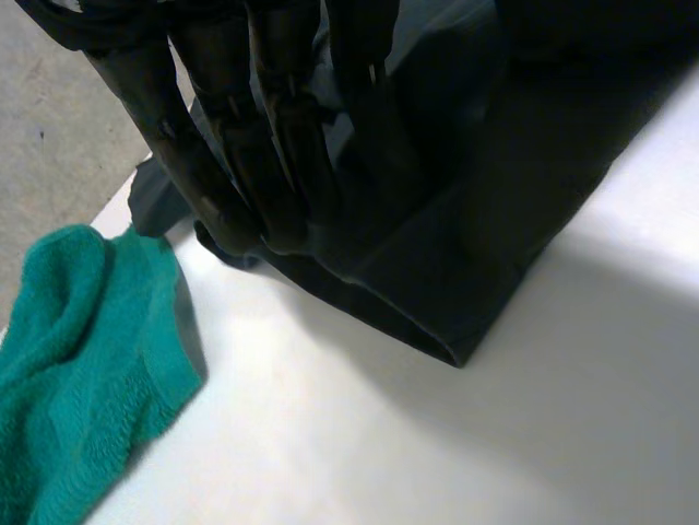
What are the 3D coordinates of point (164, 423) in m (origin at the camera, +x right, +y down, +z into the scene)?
(-0.086, 0.073, 0.198)

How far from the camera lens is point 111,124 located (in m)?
0.537

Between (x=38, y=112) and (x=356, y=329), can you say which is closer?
(x=356, y=329)

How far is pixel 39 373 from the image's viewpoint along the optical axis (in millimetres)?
266

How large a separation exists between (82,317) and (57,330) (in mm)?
17

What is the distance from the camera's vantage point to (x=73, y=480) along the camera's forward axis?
0.193 meters

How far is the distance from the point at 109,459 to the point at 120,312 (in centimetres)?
12.0

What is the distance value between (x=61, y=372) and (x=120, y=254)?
0.121 meters

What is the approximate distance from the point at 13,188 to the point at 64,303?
0.295m

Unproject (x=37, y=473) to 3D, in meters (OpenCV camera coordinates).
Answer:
(-0.158, 0.105, 0.215)

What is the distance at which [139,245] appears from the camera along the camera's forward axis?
342 millimetres

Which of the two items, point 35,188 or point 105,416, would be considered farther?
point 35,188

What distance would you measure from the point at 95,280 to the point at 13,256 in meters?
0.302

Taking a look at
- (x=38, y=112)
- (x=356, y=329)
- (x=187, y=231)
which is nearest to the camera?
(x=356, y=329)

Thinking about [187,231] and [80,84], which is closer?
[187,231]

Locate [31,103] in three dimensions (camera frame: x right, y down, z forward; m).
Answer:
(-0.366, -0.187, 0.487)

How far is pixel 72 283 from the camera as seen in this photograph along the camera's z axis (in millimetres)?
324

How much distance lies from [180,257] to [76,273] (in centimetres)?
11.2

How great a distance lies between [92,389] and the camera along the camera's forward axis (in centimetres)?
23.3

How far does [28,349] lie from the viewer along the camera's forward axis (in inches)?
11.19

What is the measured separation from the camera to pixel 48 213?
532 mm

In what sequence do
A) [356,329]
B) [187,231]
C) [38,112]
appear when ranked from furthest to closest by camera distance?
[38,112], [187,231], [356,329]

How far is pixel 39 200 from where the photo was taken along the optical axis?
0.523 metres
